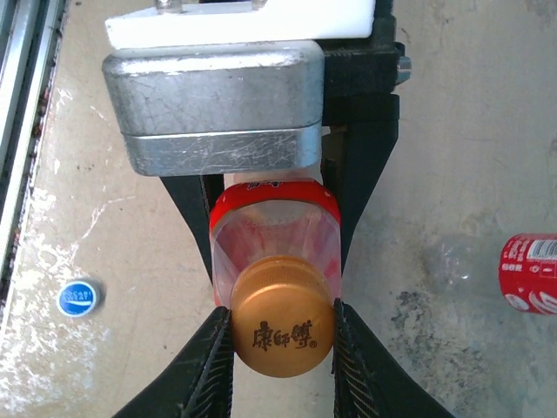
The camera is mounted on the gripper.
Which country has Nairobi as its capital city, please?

Kenya

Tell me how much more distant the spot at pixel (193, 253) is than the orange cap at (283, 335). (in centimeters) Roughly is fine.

23 cm

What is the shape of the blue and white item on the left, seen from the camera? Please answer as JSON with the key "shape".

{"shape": "round"}

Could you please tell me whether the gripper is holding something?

Yes, the gripper is holding a bottle.

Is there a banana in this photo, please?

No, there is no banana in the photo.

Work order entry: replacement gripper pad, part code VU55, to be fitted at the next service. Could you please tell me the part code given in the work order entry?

VU55

